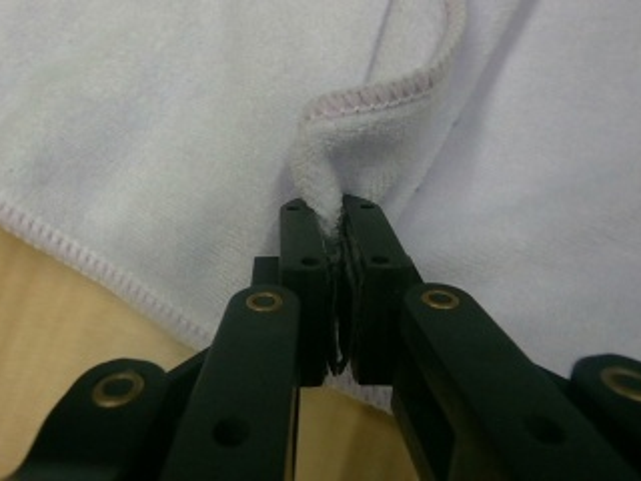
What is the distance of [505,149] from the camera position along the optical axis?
0.402ft

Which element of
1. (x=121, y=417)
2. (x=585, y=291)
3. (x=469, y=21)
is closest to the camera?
(x=121, y=417)

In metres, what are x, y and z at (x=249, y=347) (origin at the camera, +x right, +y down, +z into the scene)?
(-0.011, 0.016, 0.065)

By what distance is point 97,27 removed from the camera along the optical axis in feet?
0.441

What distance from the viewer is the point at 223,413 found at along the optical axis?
0.054 metres

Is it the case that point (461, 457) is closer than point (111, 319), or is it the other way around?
point (461, 457)

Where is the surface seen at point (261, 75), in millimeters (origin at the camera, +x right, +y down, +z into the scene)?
(-18, -50, 130)

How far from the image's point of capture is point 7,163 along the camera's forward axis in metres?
0.115

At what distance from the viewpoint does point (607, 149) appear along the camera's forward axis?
0.403 feet

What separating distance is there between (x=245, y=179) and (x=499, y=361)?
0.267 ft

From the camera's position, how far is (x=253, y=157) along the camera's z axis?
0.123 metres

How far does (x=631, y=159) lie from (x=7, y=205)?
0.578 feet

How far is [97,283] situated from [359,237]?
0.254ft

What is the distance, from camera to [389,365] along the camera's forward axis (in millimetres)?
85

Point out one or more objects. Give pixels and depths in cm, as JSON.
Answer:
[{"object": "white towel", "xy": [173, 129], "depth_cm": 12.5}]

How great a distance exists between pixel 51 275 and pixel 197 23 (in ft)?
0.292

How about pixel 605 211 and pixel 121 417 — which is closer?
pixel 121 417

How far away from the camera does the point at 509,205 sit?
0.380 ft
